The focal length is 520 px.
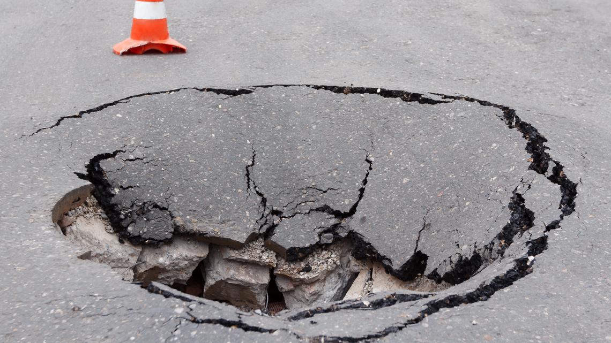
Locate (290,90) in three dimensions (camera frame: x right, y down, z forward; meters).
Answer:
(-0.12, -0.65, 4.15)

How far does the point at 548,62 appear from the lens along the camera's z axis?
4820 millimetres

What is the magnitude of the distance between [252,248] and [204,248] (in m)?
0.34

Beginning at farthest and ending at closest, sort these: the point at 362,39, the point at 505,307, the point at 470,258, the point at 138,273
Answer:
the point at 362,39 → the point at 138,273 → the point at 470,258 → the point at 505,307

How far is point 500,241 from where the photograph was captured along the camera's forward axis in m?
2.93

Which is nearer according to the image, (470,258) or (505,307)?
(505,307)

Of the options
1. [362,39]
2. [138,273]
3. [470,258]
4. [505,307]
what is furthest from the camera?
[362,39]

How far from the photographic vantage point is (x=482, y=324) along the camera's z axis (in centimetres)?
224

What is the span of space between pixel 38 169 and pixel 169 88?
4.13 ft

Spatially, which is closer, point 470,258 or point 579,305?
point 579,305

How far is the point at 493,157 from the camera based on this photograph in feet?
11.4

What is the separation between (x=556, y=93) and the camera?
4273mm

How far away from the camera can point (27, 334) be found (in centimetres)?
212

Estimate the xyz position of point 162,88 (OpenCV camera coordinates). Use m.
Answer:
(-1.12, -0.65, 4.11)

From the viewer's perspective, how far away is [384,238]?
351cm

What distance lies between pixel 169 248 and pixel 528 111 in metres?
2.79

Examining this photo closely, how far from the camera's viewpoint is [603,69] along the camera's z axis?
15.5 ft

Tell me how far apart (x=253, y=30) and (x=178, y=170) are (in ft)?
7.26

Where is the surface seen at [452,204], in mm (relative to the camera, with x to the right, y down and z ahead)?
(949, 214, 3379)

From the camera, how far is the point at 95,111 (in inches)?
150

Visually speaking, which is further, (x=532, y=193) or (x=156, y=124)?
(x=156, y=124)

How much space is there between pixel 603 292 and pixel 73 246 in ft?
8.45

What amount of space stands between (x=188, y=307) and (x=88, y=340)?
1.37 ft
